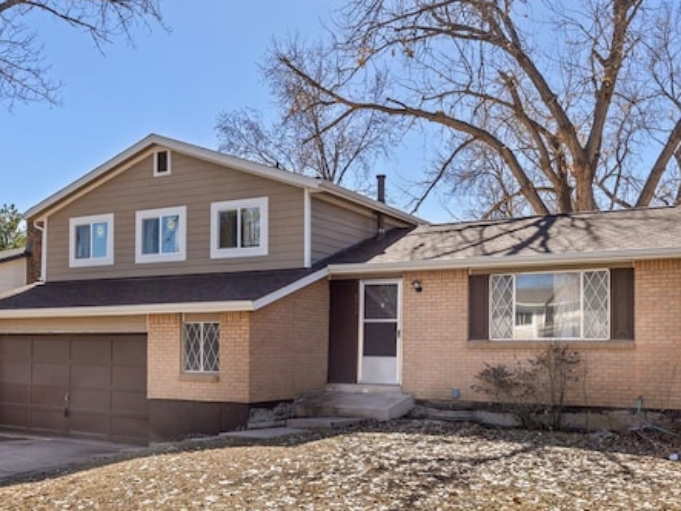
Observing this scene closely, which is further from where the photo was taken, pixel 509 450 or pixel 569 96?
pixel 569 96

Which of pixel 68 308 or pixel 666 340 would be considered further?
pixel 68 308

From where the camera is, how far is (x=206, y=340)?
46.4 ft

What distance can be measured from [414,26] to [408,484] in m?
15.6

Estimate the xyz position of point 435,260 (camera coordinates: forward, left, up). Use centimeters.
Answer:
(1387, -174, -10)

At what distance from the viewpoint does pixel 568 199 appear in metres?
25.3

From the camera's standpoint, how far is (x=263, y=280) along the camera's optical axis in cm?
1473

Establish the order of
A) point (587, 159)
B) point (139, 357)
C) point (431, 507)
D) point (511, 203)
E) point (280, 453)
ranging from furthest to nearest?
point (511, 203)
point (587, 159)
point (139, 357)
point (280, 453)
point (431, 507)

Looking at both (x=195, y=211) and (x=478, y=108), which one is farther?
(x=478, y=108)

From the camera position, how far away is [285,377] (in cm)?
1420

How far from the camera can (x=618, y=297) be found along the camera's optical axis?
41.4 feet

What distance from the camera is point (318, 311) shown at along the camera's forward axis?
49.5 feet

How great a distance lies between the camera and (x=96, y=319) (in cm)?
1560

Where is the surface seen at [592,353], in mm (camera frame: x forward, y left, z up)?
(12638, -4214, -1633)

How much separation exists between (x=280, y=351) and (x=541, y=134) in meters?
14.6

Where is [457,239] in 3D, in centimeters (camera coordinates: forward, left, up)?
(1571, -242, 33)

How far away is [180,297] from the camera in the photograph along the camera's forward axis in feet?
47.2

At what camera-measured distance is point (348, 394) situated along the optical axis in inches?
569

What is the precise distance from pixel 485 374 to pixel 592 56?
46.2ft

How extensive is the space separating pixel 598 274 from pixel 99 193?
1163 cm

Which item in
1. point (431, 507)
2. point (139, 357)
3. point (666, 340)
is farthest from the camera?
point (139, 357)

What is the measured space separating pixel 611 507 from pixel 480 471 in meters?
1.81

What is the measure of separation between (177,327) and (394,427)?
4586 mm
